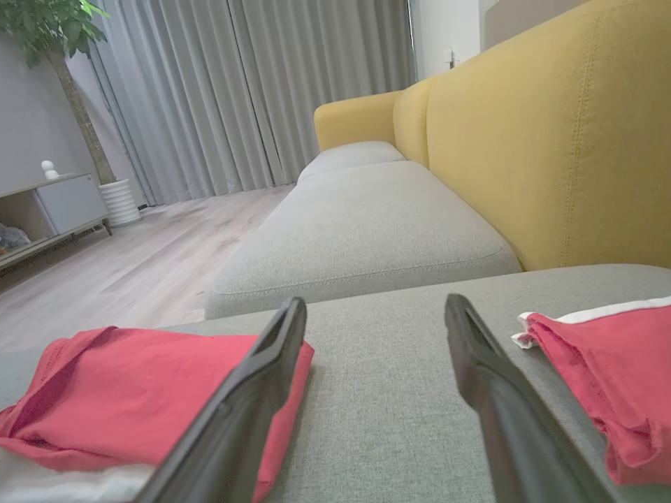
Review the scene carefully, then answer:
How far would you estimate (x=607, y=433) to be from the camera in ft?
0.493

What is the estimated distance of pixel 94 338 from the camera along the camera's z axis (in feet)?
0.914

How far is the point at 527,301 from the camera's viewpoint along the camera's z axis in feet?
1.061

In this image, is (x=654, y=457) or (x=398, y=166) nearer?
(x=654, y=457)

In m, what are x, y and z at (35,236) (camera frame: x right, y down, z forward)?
(-1.931, -0.093, 2.380)

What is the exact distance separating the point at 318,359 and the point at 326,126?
2646mm

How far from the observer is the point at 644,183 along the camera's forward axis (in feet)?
1.389

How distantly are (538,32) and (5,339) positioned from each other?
77.40 inches

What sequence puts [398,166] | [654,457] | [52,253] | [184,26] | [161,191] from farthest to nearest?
[161,191] → [184,26] → [52,253] → [398,166] → [654,457]

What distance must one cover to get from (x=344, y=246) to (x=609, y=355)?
46.5 cm

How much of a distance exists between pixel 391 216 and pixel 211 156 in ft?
11.032

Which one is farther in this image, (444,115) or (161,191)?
(161,191)

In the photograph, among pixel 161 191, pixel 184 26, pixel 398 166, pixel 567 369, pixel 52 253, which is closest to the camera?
pixel 567 369

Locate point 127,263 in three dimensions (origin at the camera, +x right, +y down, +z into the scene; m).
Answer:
(-1.177, 0.070, 2.073)

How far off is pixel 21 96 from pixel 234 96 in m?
1.562

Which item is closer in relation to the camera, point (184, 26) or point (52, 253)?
point (52, 253)

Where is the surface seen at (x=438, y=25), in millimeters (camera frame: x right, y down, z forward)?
(647, -1413, 2183)

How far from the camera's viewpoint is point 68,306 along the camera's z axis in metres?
1.603

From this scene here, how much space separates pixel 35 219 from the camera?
2.339m

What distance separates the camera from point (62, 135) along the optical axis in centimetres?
297.6

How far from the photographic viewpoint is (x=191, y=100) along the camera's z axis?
11.465 ft

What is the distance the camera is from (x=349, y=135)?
269.4 centimetres

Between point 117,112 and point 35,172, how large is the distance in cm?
116.6
